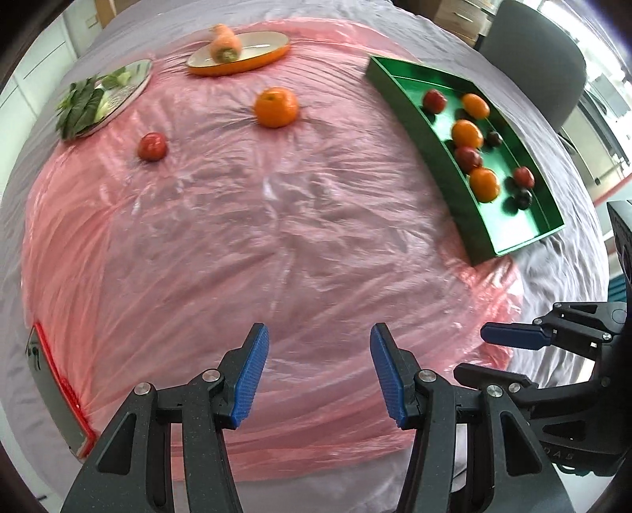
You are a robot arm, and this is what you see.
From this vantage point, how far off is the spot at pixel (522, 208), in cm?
~22.0 cm

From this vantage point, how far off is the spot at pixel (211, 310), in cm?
~16.2 cm

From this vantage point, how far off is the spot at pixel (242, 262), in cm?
~17.3 cm

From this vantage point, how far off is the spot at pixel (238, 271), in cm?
~17.1 cm

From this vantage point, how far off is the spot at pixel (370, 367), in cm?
~16.1 cm

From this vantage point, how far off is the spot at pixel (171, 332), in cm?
~15.3 cm

